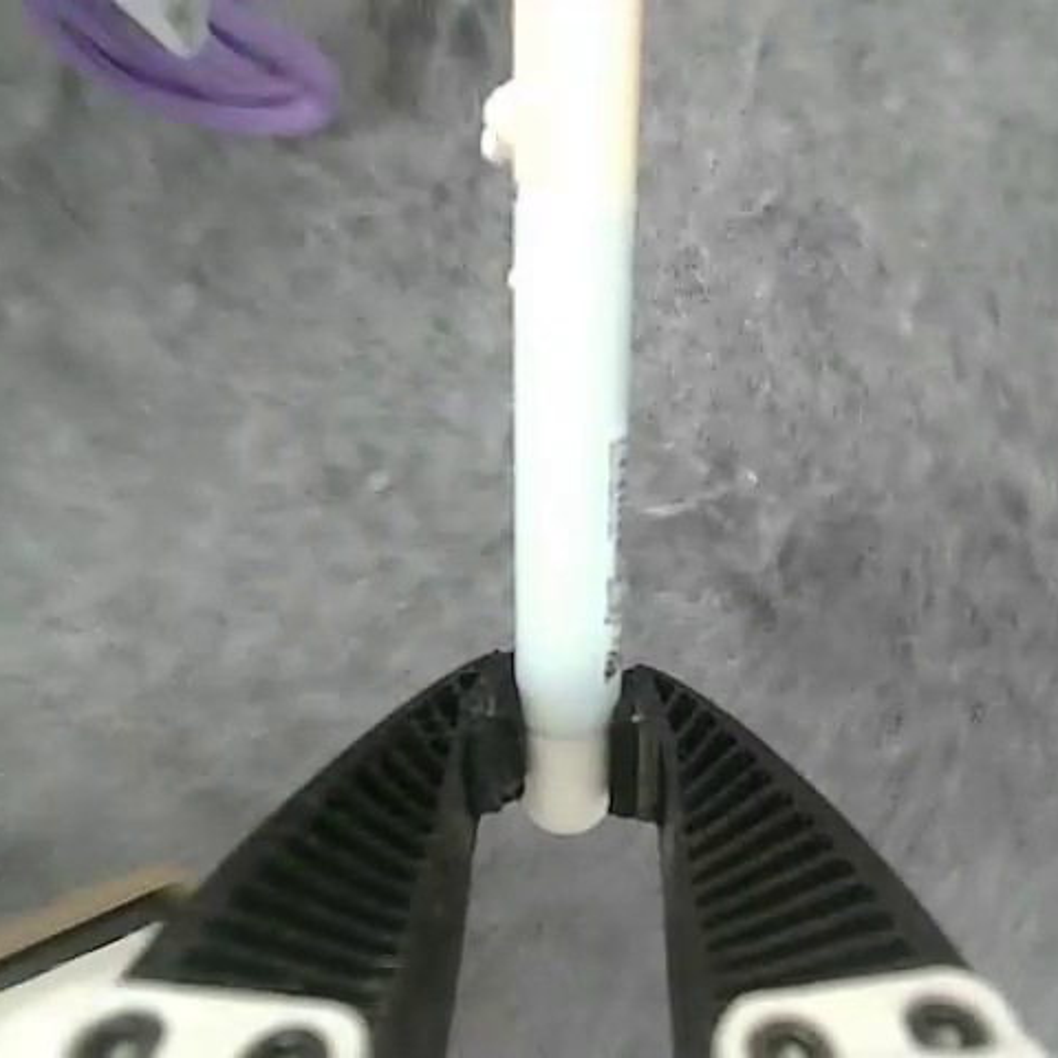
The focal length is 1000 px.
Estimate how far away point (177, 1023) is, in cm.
7.1
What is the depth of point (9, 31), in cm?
19.5
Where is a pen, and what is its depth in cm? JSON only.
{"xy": [571, 355], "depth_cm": 10.6}
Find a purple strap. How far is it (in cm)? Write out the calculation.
Location: (206, 62)
Edges: (73, 68), (331, 68)
Size in pixels = 331 − 73 = 258 px
Physical size ≈ 4.9 cm
Distance = focal length × physical size ÷ size in pixels = 1000 × 4.9 ÷ 258 = 19.0 cm
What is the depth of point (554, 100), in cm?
9.7
